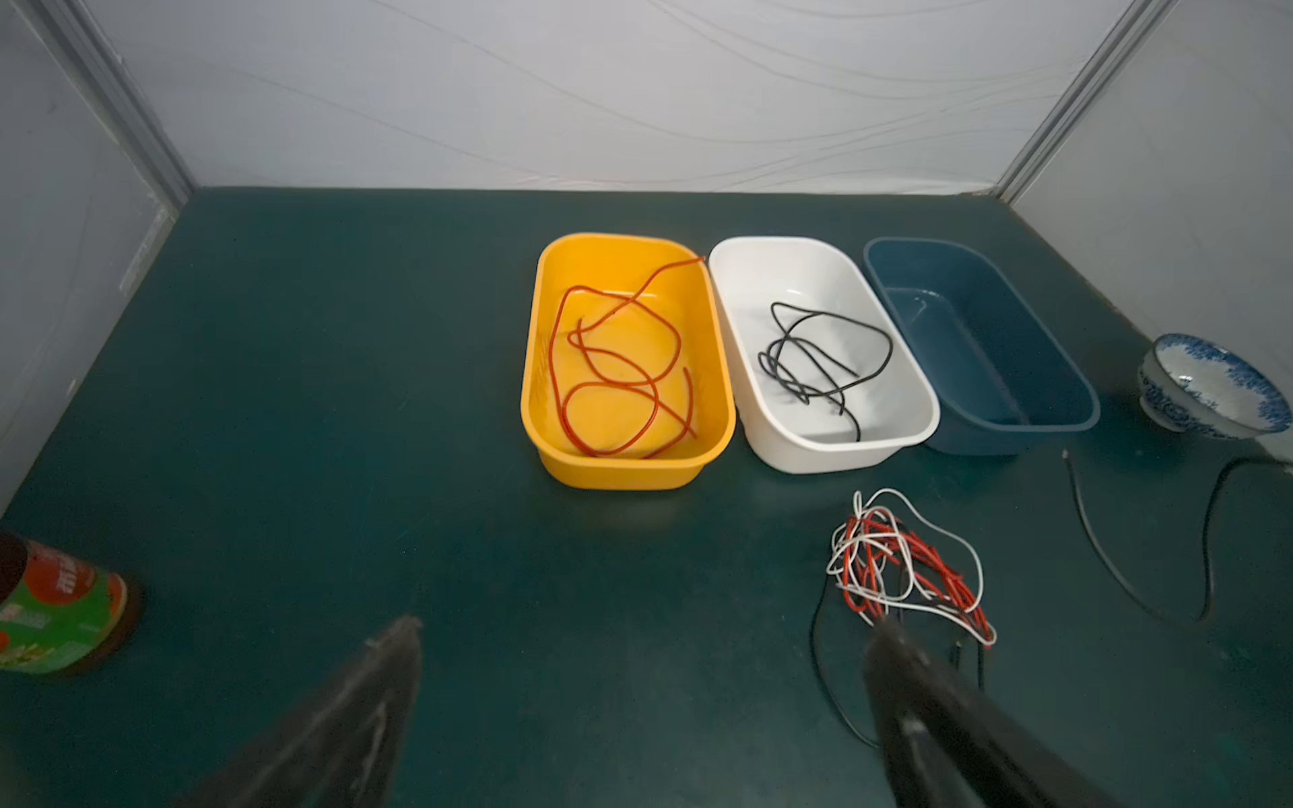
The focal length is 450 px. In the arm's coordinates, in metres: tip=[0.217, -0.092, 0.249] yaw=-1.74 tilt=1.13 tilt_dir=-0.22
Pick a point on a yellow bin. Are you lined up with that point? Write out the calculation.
Yellow bin: at (608, 262)
Going straight down, the gripper lands at: (588, 730)
Offset right in the picture ≈ -0.003 m
Offset up in the picture ≈ 0.371 m
Picture right, in the arm's axes = (cos(yaw), sin(yaw)) = (cos(-1.74), sin(-1.74)) = (-0.168, -0.986)
Picture up, in the arm's axes = (-sin(yaw), cos(yaw)) = (0.986, -0.168)
Move = offset right × picture right + offset up × picture up = -0.003 × (-0.168, -0.986) + 0.371 × (0.986, -0.168) = (0.366, -0.059) m
Target = tip + move = (0.217, -0.092) + (0.366, -0.059) = (0.583, -0.151) m
Distance to move = √(0.366² + (-0.059)²) = 0.371 m
Lined up (within 0.02 m)? 0.371 ≥ 0.02, so no
